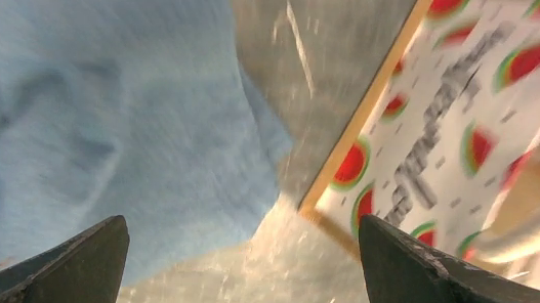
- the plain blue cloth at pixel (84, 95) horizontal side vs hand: left
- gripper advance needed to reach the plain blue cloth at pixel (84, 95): 0.09 meters
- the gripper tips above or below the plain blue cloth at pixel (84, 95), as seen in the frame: below
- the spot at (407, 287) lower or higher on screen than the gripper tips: lower
